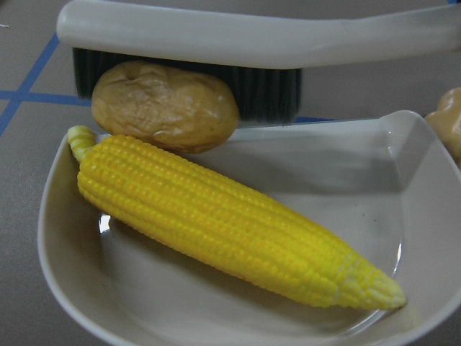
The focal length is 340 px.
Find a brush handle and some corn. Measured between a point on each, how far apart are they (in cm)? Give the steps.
Brush handle: pixel (175, 34), depth ≈ 15.7 cm
Corn: pixel (210, 218), depth ≈ 16.8 cm
Difference in the image plane ≈ 8.9 cm
Depth difference = 16.8 - 15.7 = 1.1 cm
Straight-line distance = √(difference in the image plane² + depth difference²) = √(8.9² + 1.1²) = 9.0 cm
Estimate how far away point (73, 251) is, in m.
0.19
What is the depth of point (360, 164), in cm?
23.9
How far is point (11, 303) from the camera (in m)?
0.19
